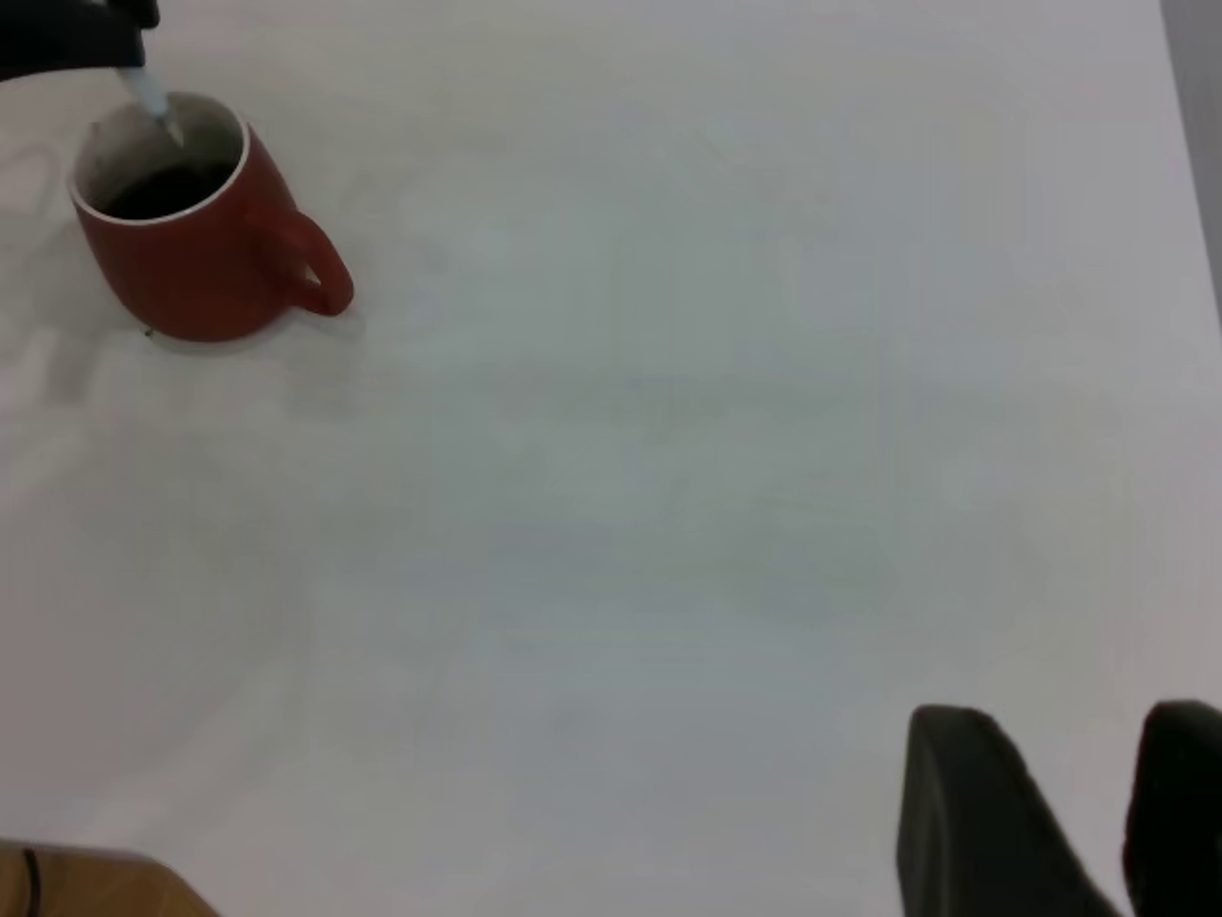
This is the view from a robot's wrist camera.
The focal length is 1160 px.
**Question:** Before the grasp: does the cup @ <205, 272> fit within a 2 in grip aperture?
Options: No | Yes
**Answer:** No

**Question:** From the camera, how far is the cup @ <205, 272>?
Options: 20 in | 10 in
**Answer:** 20 in

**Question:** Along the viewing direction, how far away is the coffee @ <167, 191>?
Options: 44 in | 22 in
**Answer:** 22 in

